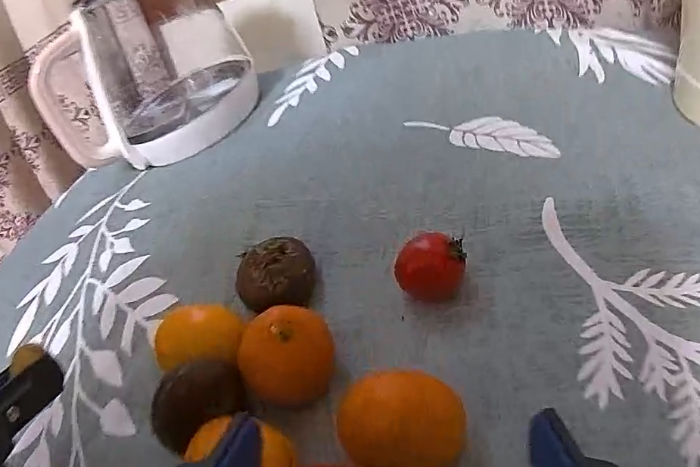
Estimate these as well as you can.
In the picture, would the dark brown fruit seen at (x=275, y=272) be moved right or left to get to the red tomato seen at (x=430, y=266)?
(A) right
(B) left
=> (A) right
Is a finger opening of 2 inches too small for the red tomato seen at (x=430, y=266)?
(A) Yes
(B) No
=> (B) No
